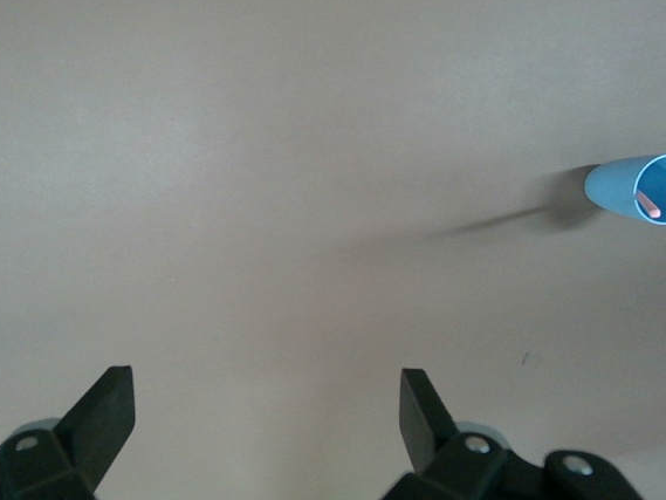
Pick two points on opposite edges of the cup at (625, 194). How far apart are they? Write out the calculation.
Actual size ≈ 6.6 cm
Endpoints: (625, 159), (625, 216)
Apparent size = 216 − 159 = 57 px
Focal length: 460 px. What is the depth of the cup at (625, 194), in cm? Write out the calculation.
Distance = focal length × actual size ÷ apparent size = 460 × 6.6 ÷ 57 = 53.3 cm
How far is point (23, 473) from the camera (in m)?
0.093
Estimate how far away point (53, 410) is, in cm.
63.2
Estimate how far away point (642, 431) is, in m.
0.652
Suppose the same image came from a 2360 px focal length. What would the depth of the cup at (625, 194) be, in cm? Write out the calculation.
Distance = focal length × actual size ÷ apparent size = 2360 × 6.6 ÷ 57 = 273.3 cm
